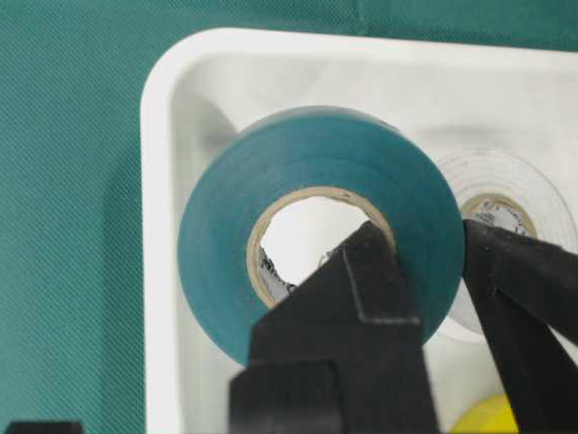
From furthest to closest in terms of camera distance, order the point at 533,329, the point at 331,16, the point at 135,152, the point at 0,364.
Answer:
the point at 331,16 → the point at 135,152 → the point at 0,364 → the point at 533,329

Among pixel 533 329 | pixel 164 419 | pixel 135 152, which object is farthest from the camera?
pixel 135 152

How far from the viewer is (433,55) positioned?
0.239 m

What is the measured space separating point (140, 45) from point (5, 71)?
0.052 m

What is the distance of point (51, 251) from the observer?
9.24 inches

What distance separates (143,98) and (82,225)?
59 millimetres

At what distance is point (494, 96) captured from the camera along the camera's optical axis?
0.262 m

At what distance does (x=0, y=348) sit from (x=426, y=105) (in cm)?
18.0

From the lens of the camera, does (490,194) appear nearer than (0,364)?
No

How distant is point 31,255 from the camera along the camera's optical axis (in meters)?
0.233

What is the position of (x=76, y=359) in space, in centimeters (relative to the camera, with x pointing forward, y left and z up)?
(22.9, 7.4, -5.0)

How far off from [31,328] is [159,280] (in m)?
0.063

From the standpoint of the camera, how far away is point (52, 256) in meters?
0.234

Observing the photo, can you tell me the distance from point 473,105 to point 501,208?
43mm

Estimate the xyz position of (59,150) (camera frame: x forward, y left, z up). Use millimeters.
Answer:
(244, 85, 25)

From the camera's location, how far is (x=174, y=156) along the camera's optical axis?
0.212 m

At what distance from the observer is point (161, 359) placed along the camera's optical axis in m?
0.190

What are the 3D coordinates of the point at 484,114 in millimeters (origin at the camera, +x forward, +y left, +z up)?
(272, -80, 42)

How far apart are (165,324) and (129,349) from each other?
0.049m

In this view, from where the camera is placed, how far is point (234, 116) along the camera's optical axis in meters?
0.249

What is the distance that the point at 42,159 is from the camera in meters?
0.242

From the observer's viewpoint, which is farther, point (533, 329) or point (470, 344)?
point (470, 344)
